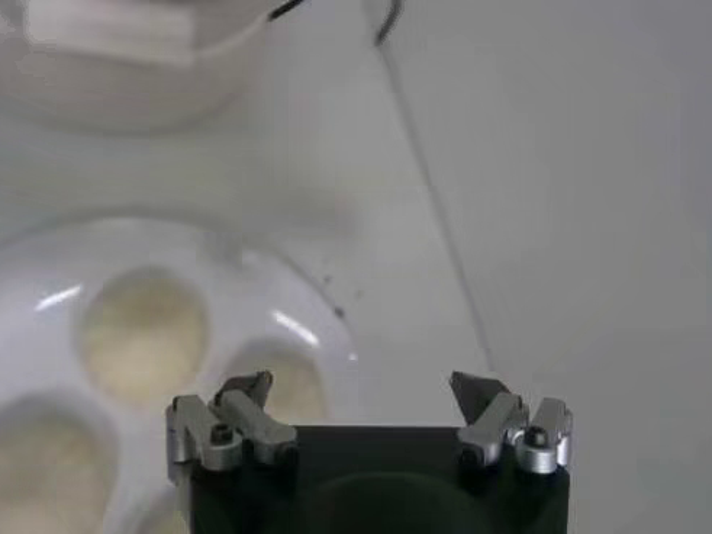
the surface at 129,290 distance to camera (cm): 31.5
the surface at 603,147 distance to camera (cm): 38.5
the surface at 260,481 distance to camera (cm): 13.6
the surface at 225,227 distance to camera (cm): 35.1
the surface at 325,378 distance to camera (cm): 35.6
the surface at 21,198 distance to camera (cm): 30.6
